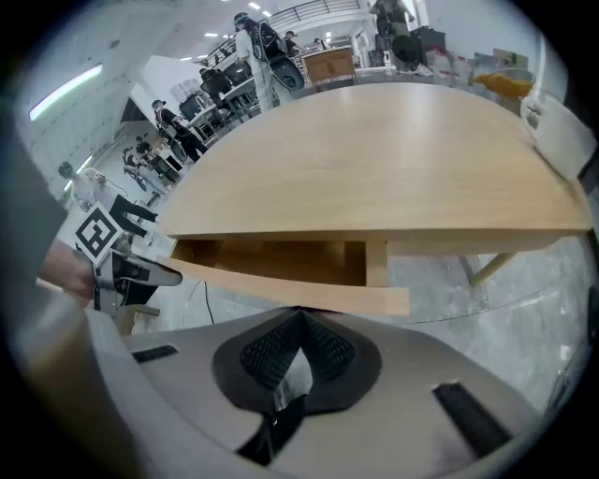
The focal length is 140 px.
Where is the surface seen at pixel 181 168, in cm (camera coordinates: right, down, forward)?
(-275.5, -147.0, 251.8)

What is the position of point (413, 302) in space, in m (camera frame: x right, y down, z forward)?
(0.378, 0.236, 0.363)

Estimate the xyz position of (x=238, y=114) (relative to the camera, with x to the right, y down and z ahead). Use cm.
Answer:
(-108.0, -206.6, 191.8)

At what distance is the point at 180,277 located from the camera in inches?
7.69

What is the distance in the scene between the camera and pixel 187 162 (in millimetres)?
2425

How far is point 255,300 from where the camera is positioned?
568mm

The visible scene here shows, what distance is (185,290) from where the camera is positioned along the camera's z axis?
777 millimetres

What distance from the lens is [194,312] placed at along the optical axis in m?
0.659

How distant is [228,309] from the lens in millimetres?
595

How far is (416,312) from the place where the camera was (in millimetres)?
343

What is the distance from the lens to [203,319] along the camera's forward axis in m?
0.615

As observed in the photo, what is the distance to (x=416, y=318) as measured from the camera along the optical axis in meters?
0.333
